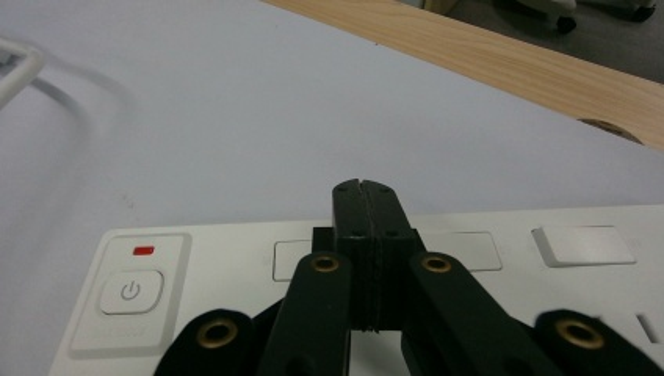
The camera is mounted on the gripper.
Measured from the camera, the spot at (334, 267) is 2.8 inches away.
The camera sees the power button seen at (132, 290) at a depth of 4.1 inches.
Straight-line distance, the spot at (204, 77) to the power button seen at (132, 290): 5.7 inches.
